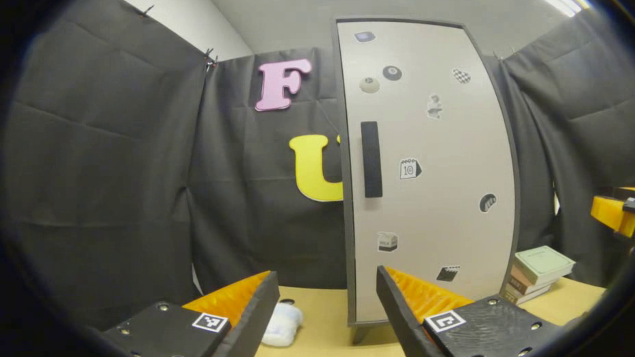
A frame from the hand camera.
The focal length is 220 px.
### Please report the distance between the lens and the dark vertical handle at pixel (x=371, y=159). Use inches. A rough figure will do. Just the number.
15

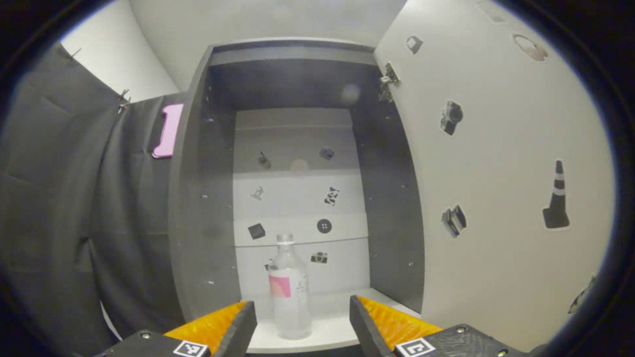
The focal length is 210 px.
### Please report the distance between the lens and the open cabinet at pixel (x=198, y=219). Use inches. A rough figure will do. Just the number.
11

